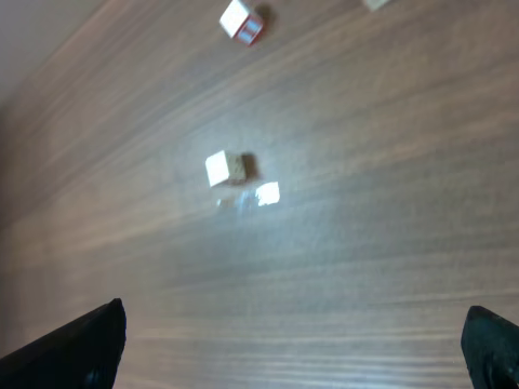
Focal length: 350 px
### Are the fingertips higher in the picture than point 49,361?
Yep.

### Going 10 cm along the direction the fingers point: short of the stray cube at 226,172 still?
Yep.

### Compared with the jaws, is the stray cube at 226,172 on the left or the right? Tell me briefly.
My answer: left.

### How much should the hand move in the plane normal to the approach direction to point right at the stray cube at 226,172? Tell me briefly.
Move 7.4 cm to the left and 6.4 cm down.

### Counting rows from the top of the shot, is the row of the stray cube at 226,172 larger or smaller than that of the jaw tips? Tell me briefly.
The row number is smaller for the stray cube at 226,172.

